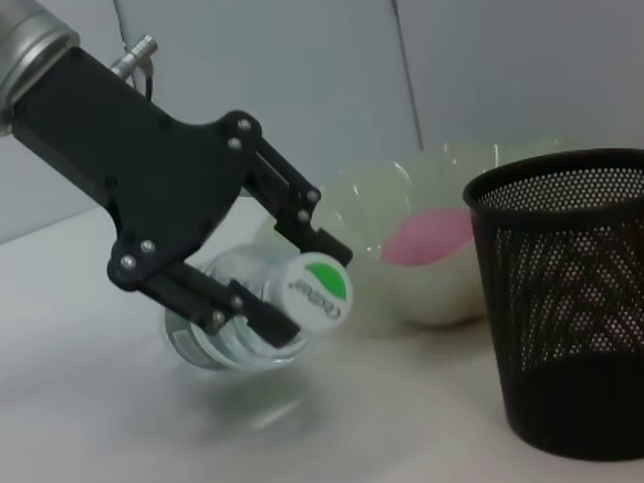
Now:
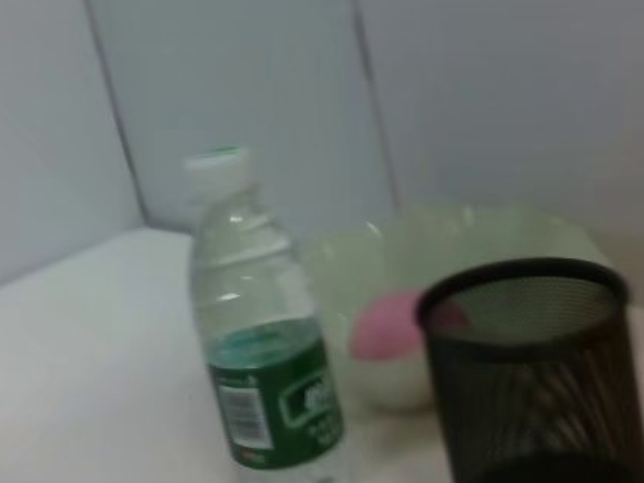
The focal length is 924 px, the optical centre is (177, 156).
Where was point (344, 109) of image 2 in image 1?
[370, 51]
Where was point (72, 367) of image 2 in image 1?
[91, 304]
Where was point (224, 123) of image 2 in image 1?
[242, 74]
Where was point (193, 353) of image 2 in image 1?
hidden
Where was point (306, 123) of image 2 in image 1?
[329, 68]
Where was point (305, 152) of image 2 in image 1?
[326, 99]
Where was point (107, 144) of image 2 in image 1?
hidden
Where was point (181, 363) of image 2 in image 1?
hidden
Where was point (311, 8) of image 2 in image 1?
out of view
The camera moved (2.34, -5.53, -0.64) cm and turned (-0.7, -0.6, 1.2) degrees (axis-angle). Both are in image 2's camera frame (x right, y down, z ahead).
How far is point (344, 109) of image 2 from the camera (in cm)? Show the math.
Match in image 1: (370, 51)
Lens distortion: small
Corrected for the turn = (370, 51) rotated by (0.7, 0.6, -1.2) degrees = (378, 35)
Parallax in y = 35 − 109 = -74 px
Pixels from centre = 35 − 156 = -121 px
Depth = (focal length × move down − pixels from centre × move ahead) ÷ parallax = (924 × (-5.53) − (-121) × (-0.64)) ÷ (-74) = (-5109.72 − 77.44) ÷ (-74) = -5187.16 ÷ (-74) = 70.1 cm
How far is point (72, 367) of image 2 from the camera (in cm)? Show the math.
Match in image 1: (91, 304)
Lens distortion: small
Corrected for the turn = (91, 304) rotated by (0.7, 0.6, -1.2) degrees = (104, 294)
Parallax in y = 294 − 367 = -73 px
Pixels from centre = 294 − 156 = 138 px
Depth = (focal length × move down − pixels from centre × move ahead) ÷ parallax = (924 × (-5.53) − 138 × (-0.64)) ÷ (-73) = (-5109.72 − (-88.32)) ÷ (-73) = -5021.4 ÷ (-73) = 68.8 cm
